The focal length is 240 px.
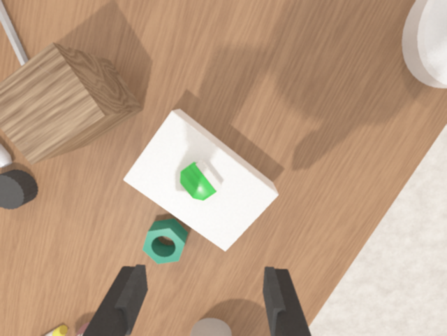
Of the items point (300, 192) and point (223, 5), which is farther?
point (300, 192)

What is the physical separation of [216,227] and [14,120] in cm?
16.7

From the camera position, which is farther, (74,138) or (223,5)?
(223,5)

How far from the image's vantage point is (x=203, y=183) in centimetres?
19.5

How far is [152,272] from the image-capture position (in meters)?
0.271

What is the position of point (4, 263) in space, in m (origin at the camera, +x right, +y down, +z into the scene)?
(-0.254, 0.110, 0.273)

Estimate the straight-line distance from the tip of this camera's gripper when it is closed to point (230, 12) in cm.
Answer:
20.2

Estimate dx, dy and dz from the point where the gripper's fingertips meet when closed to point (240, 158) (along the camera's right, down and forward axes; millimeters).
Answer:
(27, -76, 83)

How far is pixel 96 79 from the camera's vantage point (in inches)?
6.56

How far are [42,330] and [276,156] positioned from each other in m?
0.363

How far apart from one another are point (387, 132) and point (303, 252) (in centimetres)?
14.6

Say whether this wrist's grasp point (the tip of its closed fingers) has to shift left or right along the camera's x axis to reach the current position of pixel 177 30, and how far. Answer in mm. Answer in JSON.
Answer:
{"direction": "left", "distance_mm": 28}

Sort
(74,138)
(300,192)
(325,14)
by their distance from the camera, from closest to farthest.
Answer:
(74,138) < (325,14) < (300,192)

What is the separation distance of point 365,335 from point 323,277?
168.0cm

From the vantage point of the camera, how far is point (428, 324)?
4.661 ft

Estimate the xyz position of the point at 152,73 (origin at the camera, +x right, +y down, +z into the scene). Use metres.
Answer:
(-0.063, -0.084, 0.210)

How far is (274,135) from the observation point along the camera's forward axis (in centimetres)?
22.3

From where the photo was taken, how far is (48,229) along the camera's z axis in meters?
0.258

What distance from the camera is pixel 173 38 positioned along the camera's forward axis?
7.94 inches

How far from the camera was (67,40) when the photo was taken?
0.670 ft

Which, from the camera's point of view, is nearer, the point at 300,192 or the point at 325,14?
the point at 325,14

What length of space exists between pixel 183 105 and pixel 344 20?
0.152 meters

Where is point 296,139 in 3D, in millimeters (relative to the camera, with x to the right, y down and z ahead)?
(70, -27, 224)

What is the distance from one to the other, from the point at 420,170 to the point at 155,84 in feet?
4.560

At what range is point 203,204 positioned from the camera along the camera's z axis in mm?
209

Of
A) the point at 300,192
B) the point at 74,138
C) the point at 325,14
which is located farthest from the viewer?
the point at 300,192
